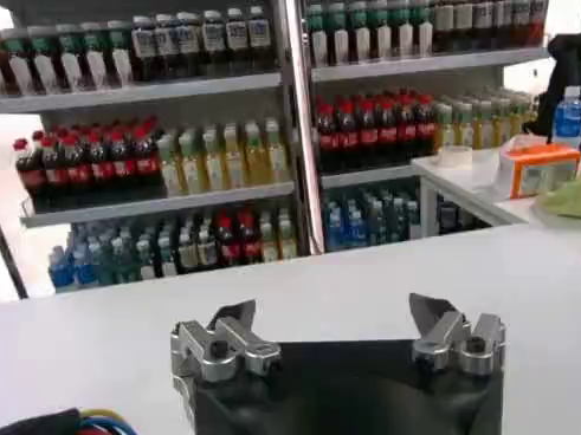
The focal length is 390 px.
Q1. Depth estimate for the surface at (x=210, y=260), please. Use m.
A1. Looks like 1.41 m.

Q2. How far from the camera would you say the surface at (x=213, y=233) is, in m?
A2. The surface at (x=213, y=233) sits about 1.43 m away.

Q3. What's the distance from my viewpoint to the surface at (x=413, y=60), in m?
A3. 1.28 m or so.

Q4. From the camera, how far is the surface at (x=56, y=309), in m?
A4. Roughly 0.58 m.

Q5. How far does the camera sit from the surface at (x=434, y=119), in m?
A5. About 1.38 m.

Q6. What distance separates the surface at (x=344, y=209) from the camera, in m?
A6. 1.53 m from the camera.

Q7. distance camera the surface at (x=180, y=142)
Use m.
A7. The depth is 1.30 m.

